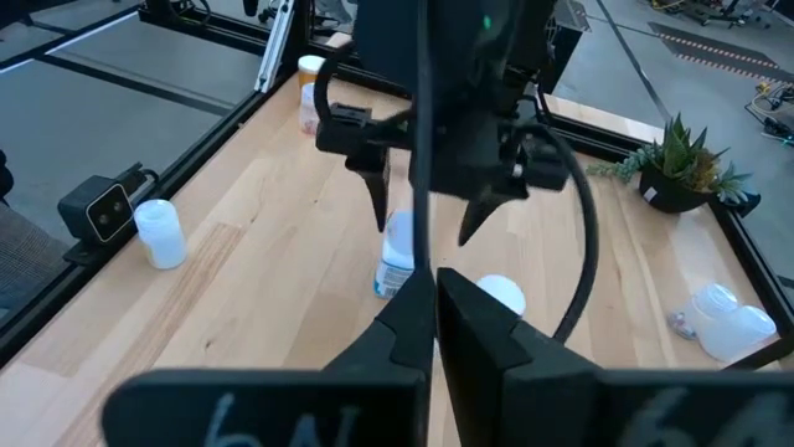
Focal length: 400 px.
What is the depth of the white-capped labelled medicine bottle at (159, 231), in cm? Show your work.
Physical size ≈ 6.7 cm
Edge pixels: (150, 200), (170, 268)
Apparent size = √((170 − 150)² + (268 − 200)²) = 71 px
Distance = focal length × physical size / apparent size = 400 × 6.7 / 71 = 37.7 cm
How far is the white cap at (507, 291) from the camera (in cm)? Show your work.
Physical size ≈ 4.2 cm
Edge pixels: (485, 276), (525, 305)
Apparent size = √((525 − 485)² + (305 − 276)²) = 49 px
Distance = focal length × physical size / apparent size = 400 × 4.2 / 49 = 34.3 cm
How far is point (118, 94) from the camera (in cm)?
205.8
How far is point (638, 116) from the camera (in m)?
3.028
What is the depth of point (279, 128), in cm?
56.5
